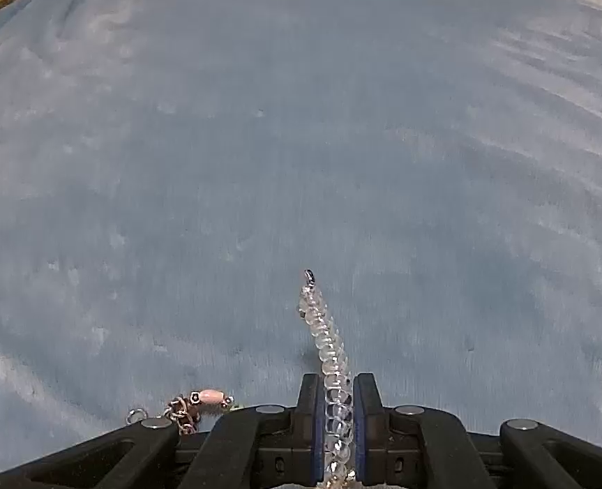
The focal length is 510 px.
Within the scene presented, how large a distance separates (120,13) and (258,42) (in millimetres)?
268

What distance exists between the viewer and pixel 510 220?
0.27 m

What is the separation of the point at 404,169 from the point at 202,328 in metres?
0.15

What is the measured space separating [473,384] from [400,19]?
390 mm

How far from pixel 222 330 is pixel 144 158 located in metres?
0.16

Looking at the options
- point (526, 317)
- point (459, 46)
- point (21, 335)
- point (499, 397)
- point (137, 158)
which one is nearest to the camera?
point (499, 397)

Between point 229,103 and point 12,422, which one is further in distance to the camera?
point 229,103

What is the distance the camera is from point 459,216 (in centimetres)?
27.1

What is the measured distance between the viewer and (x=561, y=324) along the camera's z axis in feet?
0.71

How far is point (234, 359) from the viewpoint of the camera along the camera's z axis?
22.7 cm

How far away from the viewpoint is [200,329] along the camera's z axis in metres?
0.24

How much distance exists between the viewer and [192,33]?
0.50 metres

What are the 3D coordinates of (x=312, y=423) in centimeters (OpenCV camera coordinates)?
(0.2, 3.6, 10.2)

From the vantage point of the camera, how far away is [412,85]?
374 millimetres

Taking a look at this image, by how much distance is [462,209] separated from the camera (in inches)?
10.84

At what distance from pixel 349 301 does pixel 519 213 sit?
0.11 metres

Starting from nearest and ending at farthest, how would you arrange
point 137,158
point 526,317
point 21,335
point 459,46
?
point 526,317, point 21,335, point 137,158, point 459,46

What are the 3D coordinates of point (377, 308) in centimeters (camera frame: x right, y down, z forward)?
(3.5, 2.9, 23.7)

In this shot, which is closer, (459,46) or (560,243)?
(560,243)

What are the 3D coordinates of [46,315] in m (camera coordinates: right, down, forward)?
(-0.138, 0.037, 0.256)

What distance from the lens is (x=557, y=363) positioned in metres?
0.20

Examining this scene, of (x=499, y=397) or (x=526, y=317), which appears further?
(x=526, y=317)

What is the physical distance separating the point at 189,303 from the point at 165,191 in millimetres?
93
